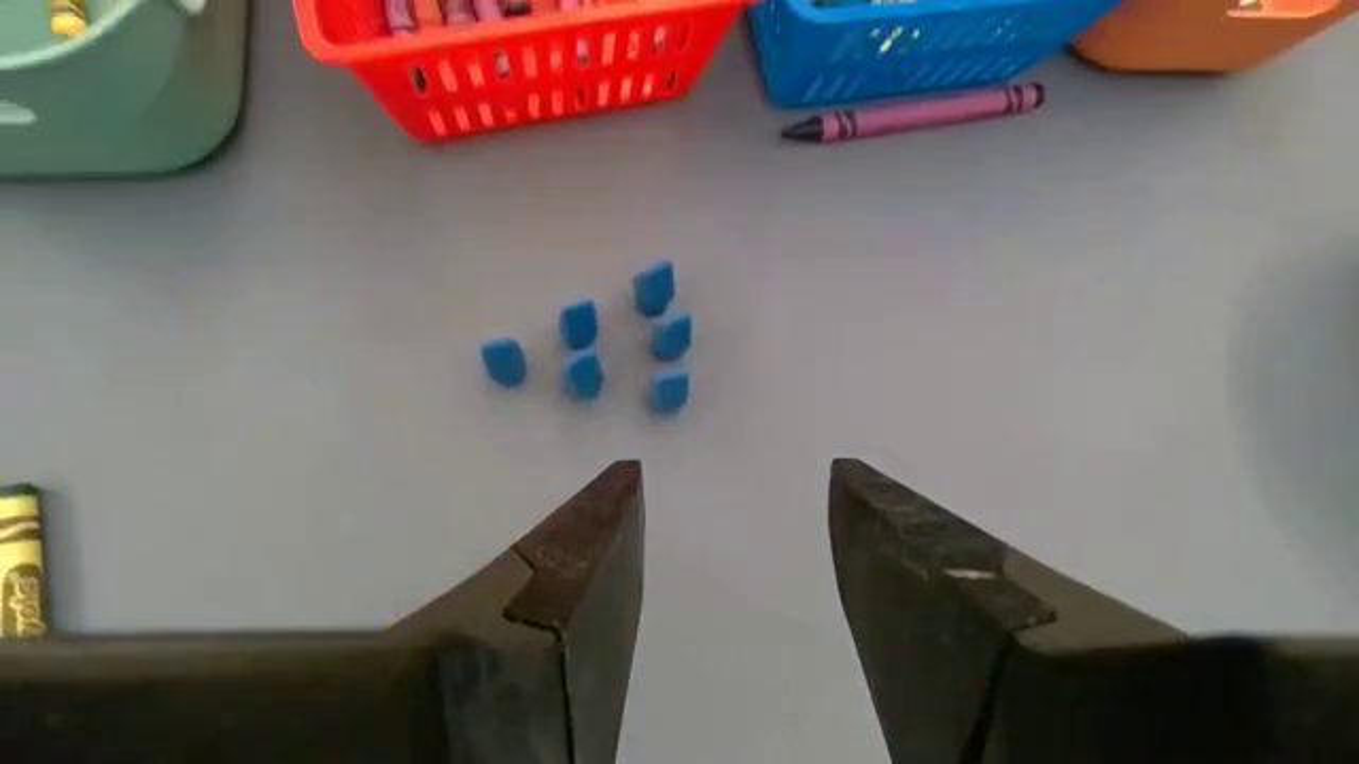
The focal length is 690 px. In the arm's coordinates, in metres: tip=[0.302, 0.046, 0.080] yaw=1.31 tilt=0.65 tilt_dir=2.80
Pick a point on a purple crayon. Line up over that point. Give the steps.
Purple crayon: at (914, 111)
Spot straight below the gripper: (699, 537)
Offset right in the image ≈ 0.070 m
Offset up in the image ≈ 0.134 m
Image right, in the arm's axes = (cos(yaw), sin(yaw)) = (cos(1.31), sin(1.31)) = (0.258, 0.966)
Image up, in the arm's axes = (-sin(yaw), cos(yaw)) = (-0.966, 0.258)
Move = offset right * image right + offset up * image up = 0.070 * (0.258, 0.966) + 0.134 * (-0.966, 0.258) = (-0.111, 0.102) m
Goal = tip + move = (0.302, 0.046) + (-0.111, 0.102) = (0.191, 0.148) m
Length of the move = sqrt((-0.111)^2 + 0.102^2) = 0.151 m
Already lined up (within 0.02 m)? 0.151 >= 0.02, so no
